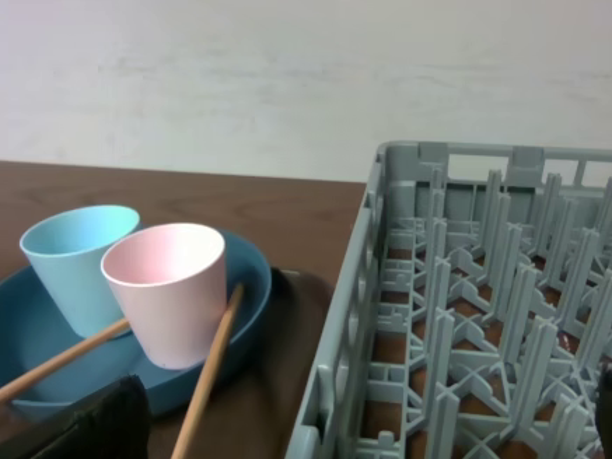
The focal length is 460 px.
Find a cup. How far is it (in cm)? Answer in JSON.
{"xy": [163, 265], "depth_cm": 32.7}
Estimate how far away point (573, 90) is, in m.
0.532
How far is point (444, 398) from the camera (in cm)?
19.5
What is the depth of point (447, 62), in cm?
53.6
